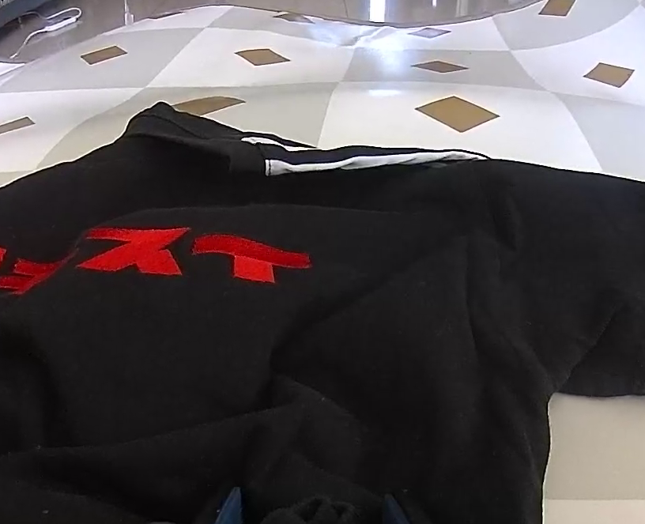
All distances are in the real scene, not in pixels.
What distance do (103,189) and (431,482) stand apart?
186 millimetres

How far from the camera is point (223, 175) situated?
262mm

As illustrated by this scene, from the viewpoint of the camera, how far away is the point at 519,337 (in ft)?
0.674

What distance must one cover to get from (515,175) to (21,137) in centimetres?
33.9

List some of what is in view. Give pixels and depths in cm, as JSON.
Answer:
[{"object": "shirt", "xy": [228, 331], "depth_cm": 19.3}, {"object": "patterned tablecloth", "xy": [465, 108], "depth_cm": 39.8}]

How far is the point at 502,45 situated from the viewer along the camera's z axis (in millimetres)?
642

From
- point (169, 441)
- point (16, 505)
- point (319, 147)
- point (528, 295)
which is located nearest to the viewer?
point (16, 505)

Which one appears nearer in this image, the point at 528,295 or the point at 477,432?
the point at 477,432

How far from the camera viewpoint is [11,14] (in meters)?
1.678

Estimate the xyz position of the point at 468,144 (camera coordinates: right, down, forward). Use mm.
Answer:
(90, -75, 355)

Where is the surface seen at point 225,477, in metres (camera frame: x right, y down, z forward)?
(-0.024, 0.052, 0.135)

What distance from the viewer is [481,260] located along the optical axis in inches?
9.37

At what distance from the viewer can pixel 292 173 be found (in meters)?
0.262

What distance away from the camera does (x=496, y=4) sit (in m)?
2.045

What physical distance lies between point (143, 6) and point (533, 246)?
209.3cm

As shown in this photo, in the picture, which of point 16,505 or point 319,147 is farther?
point 319,147

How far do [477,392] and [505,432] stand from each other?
0.019m

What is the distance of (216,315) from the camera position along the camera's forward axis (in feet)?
0.641
